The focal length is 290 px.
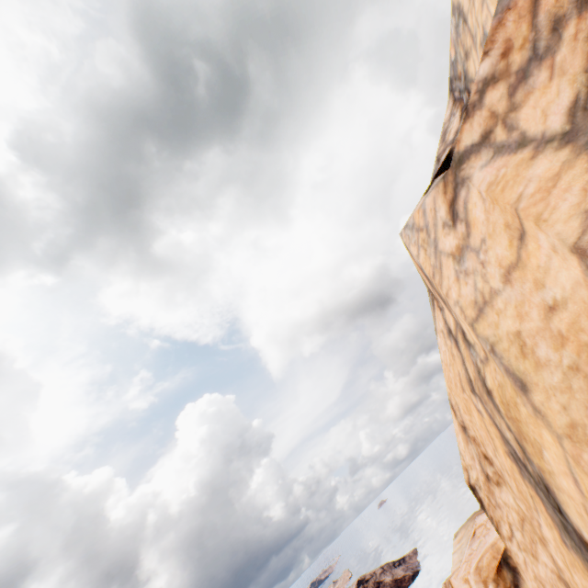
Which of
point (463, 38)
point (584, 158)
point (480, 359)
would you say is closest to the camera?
point (584, 158)

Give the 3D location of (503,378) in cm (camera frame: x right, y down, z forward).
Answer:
(211, 85, 296)

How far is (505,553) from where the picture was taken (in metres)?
5.75

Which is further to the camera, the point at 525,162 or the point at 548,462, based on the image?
the point at 548,462

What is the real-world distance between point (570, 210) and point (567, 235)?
0.52 feet

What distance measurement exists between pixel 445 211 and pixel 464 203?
503 mm

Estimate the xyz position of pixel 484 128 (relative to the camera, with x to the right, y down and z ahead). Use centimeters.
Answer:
(168, -146, 258)

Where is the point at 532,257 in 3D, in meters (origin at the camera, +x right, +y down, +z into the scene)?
(1.73, -0.26, 2.13)

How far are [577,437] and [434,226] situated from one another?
8.76 ft

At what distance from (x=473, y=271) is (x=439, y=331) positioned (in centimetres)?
384

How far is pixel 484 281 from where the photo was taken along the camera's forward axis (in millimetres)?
2836

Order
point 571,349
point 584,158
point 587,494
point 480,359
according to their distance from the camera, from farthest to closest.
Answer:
point 480,359, point 587,494, point 571,349, point 584,158

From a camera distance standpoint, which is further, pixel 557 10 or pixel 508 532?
pixel 508 532

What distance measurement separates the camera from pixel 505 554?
5750 millimetres

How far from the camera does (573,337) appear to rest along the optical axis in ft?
6.15

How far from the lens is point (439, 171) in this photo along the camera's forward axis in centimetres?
537

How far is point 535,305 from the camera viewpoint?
85.9 inches

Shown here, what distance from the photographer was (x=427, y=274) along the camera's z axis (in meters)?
4.65

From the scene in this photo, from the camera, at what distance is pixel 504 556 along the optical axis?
227 inches

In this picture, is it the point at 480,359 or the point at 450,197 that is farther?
the point at 480,359

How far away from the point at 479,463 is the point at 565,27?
708cm

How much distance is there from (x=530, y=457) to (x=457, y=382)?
96.5 inches

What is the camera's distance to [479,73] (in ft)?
8.32
